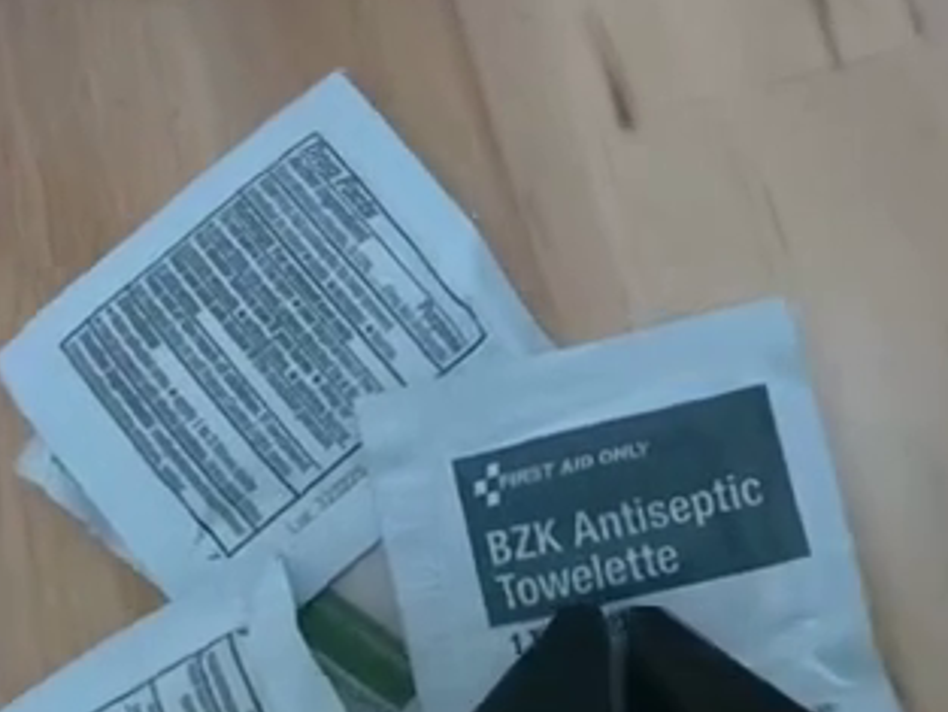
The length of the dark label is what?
about 36 millimetres
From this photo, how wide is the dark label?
about 19 millimetres
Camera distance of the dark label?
about 111 millimetres
